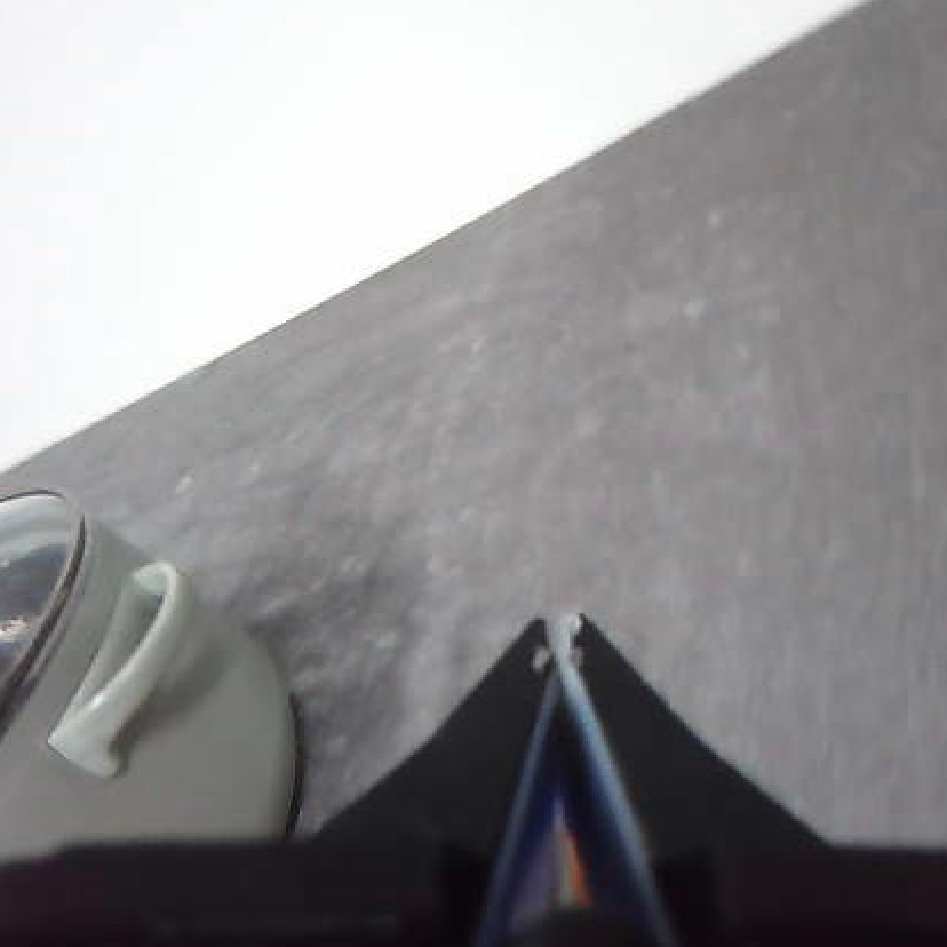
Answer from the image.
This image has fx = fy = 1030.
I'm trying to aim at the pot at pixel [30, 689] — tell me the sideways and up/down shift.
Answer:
164 millimetres left, then 116 millimetres down
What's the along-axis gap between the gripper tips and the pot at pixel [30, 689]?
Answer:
159 millimetres
